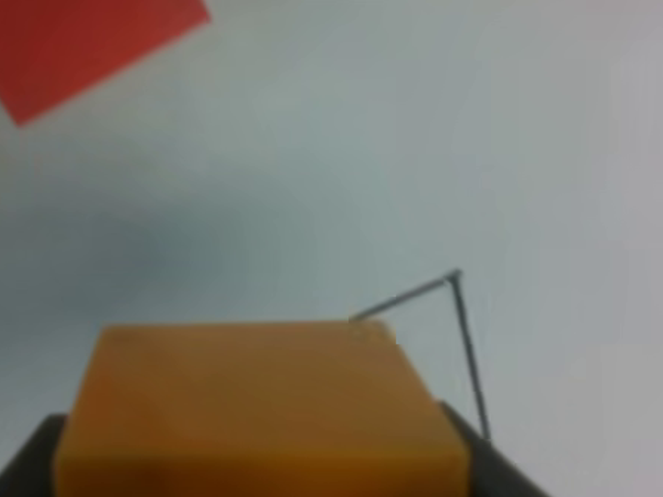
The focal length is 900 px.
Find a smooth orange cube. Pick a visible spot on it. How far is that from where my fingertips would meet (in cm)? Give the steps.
Where the fingertips would meet: at (228, 452), depth ≈ 12.0 cm
Smooth orange cube: at (230, 451), depth ≈ 9.1 cm
Forward = object depth - fingertip depth = 9.1 - 12.0 = -2.9 cm
Right of the fingertips ≈ 0.0 cm
Down from the fingertips ≈ -0.7 cm
Straight-line distance = sqrt(forward^2 + right^2 + down^2) = sqrt((-2.9)^2 + 0.0^2 + (-0.7)^2) = 3.0 cm
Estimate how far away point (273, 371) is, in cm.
11.4
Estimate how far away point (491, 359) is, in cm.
27.7
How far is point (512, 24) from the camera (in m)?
0.219
